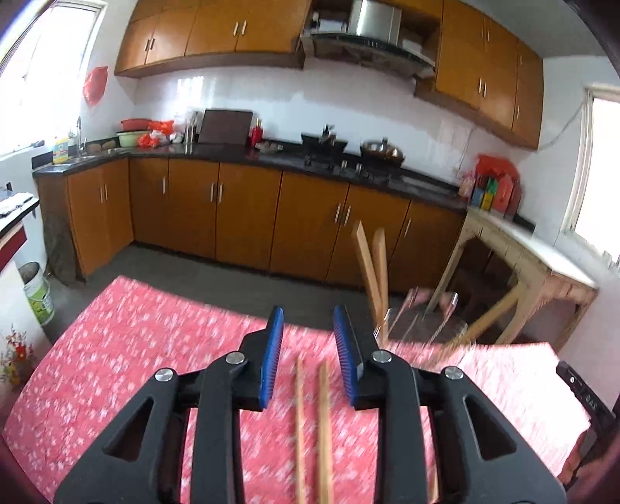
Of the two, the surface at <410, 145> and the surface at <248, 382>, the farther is the surface at <410, 145>.
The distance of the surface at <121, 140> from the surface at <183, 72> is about 0.79 m.
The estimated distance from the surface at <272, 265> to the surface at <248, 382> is 1.51 m.
